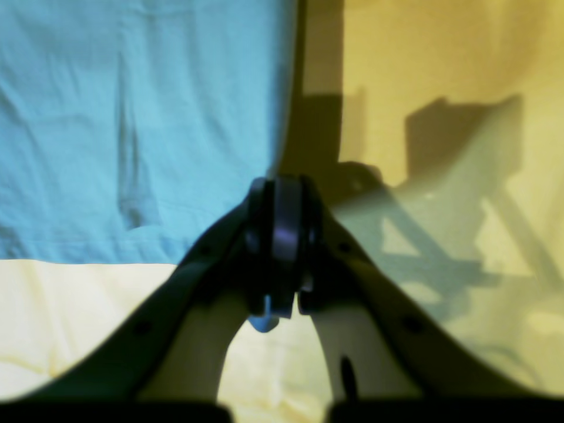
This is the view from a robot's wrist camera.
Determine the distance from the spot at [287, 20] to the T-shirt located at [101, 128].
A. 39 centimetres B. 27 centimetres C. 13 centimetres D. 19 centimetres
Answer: C. 13 centimetres
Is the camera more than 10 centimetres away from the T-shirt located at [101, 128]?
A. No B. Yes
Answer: B. Yes
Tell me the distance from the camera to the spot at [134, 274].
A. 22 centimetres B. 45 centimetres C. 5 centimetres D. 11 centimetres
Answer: A. 22 centimetres
